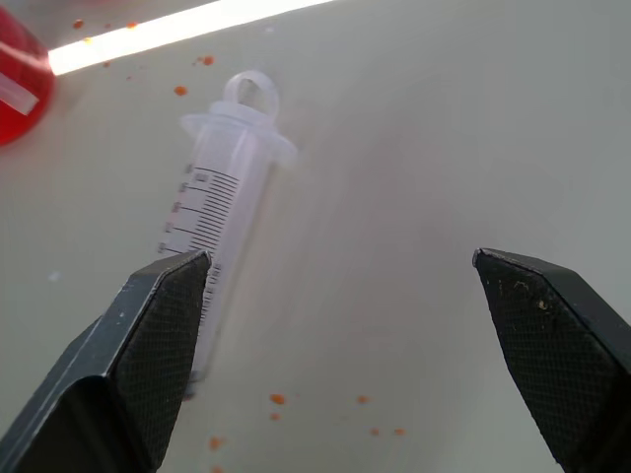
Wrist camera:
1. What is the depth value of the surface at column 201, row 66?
It's 24.3 centimeters away.
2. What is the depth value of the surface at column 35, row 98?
It's 24.5 centimeters away.
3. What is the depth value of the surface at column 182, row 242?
It's 17.7 centimeters away.
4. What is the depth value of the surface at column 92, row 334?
It's 6.2 centimeters away.
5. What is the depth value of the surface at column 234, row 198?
It's 18.9 centimeters away.
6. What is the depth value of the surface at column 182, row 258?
It's 8.8 centimeters away.
